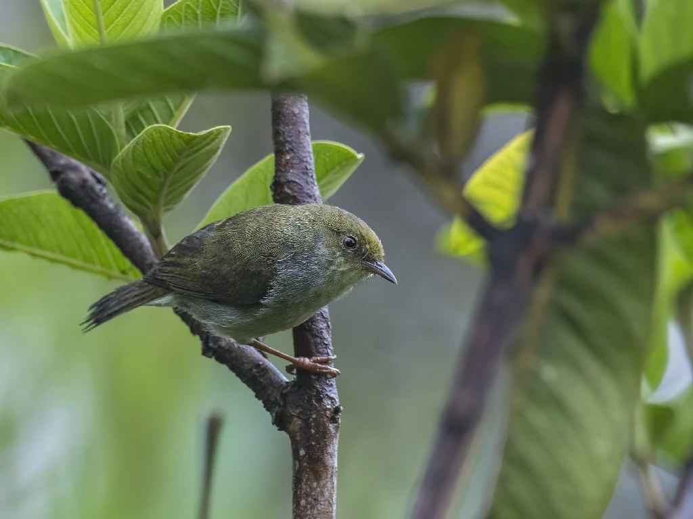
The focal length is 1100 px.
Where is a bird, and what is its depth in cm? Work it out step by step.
Position in the image: (259, 273)
Edge pixels: (90, 309), (381, 248)
Size in pixels = √((381 - 90)² + (309 - 248)²) = 297 px
Actual size ≈ 9.3 cm
Depth = focal length × actual size / size in pixels = 1100 × 9.3 / 297 = 34.4 cm
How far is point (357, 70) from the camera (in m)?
0.13
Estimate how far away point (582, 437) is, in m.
0.14
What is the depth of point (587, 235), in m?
0.13
